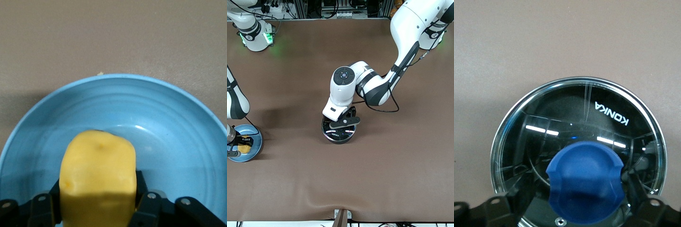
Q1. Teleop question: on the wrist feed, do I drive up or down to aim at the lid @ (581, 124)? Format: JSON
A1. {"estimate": "up"}

